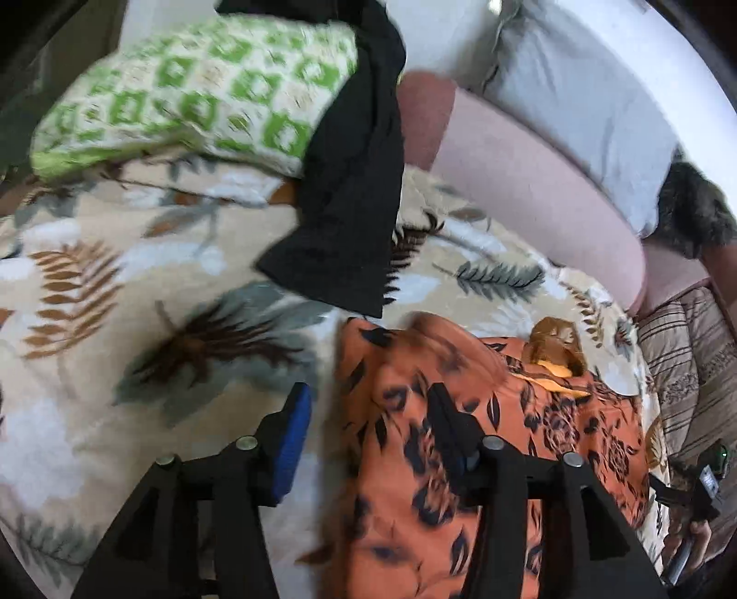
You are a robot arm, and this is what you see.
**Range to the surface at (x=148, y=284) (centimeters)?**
18

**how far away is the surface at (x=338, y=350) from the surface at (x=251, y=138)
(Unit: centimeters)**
21

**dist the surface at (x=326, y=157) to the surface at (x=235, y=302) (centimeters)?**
16

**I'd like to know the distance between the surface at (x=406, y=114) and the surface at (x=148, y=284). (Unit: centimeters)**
40

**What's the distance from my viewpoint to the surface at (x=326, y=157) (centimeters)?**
23

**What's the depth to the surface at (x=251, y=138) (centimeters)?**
21

